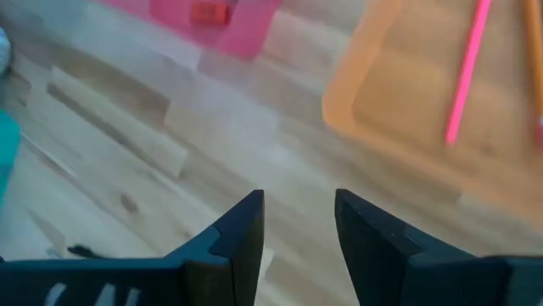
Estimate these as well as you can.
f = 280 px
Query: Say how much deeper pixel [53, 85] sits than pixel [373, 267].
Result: around 33.2 cm
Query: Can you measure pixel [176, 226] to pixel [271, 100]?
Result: around 19.0 cm
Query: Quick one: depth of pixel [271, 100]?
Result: around 27.9 cm
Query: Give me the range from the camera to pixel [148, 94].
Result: around 33.8 cm
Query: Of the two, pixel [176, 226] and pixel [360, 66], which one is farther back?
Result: pixel [176, 226]
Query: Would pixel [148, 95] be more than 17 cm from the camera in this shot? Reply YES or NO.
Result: YES
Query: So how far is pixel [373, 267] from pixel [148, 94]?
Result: around 33.9 cm
